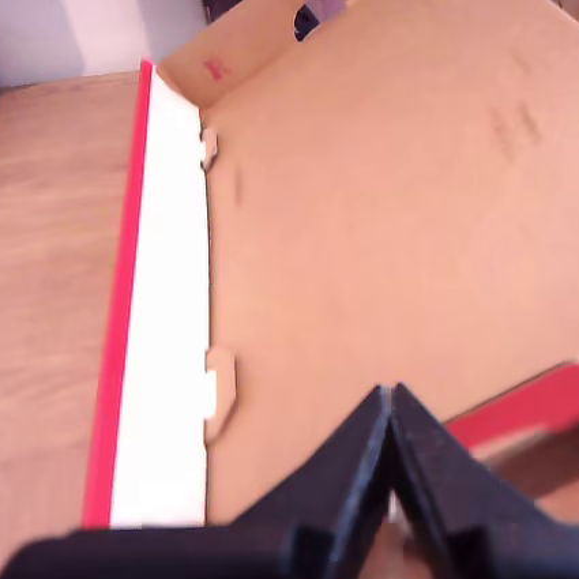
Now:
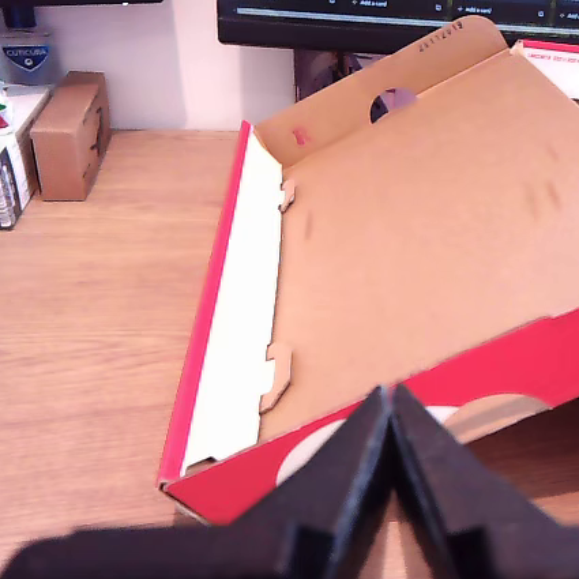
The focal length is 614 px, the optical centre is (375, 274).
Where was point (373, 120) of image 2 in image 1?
[301, 38]
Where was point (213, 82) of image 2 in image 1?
[105, 14]
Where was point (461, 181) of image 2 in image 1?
[410, 112]
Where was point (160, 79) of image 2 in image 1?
[41, 19]
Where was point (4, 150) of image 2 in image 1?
out of view
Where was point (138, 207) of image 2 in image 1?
[35, 184]
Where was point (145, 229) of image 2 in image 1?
[45, 211]
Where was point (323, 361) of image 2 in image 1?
[270, 366]
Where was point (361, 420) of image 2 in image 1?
on the gripper
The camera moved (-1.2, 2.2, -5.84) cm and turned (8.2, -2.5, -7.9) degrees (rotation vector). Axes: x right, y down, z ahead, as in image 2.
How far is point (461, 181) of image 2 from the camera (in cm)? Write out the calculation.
Match in image 1: (410, 112)
Lens distortion: small
Corrected for the turn = (410, 112) rotated by (-8.2, 2.5, 7.9) degrees = (451, 210)
Disparity in y = 210 - 181 = 29 px
Pixels from centre = 210 - 274 = -64 px
Depth = (focal length * move down - pixels from centre * move ahead) / disparity = (614 * 2.2 - (-64) * (-5.84)) / 29 = (1350.8 - 373.76) / 29 = 977.04 / 29 = 33.7 cm
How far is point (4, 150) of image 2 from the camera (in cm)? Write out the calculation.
Match in image 1: out of view, so can't triangulate
Depth by eye: about 40.2 cm
